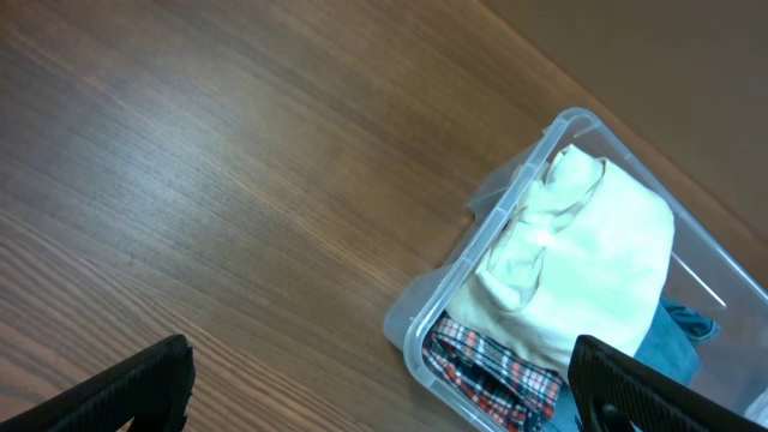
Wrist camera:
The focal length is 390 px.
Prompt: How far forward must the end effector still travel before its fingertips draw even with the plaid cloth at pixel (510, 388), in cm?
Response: 17.8 cm

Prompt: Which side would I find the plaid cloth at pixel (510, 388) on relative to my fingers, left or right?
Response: right

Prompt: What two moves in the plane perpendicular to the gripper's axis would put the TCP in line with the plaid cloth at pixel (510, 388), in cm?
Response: right 11.4 cm; down 22.3 cm

